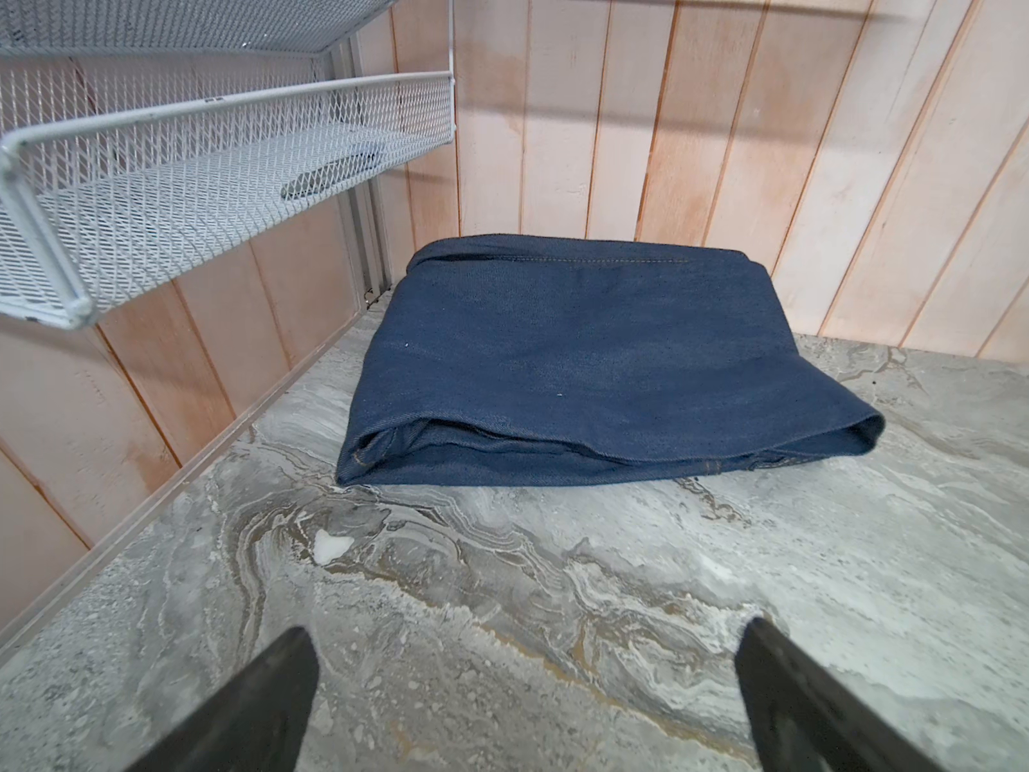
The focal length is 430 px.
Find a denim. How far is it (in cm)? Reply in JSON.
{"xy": [561, 360], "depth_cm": 30.8}
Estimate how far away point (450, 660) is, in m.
0.185
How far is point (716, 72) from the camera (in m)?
0.344
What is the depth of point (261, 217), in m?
0.193
